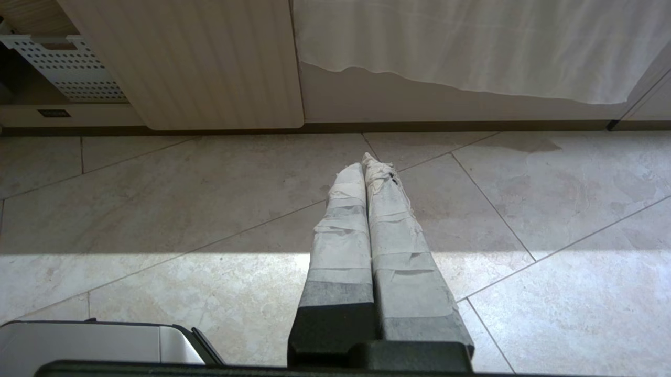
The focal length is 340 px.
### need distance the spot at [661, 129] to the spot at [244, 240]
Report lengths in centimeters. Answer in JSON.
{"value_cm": 113.2}

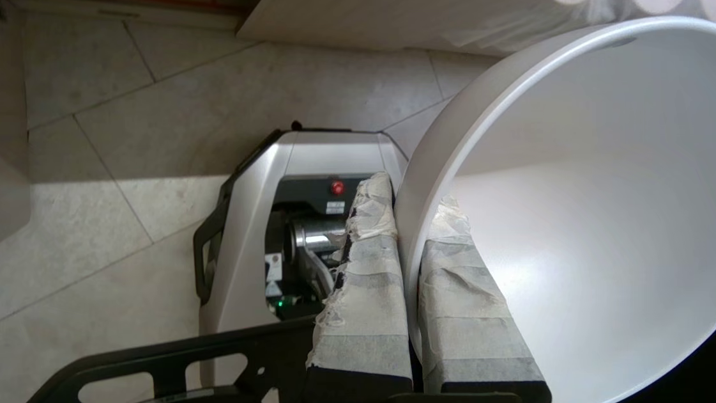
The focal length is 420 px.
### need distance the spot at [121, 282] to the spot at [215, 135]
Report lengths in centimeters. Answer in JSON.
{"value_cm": 41.9}

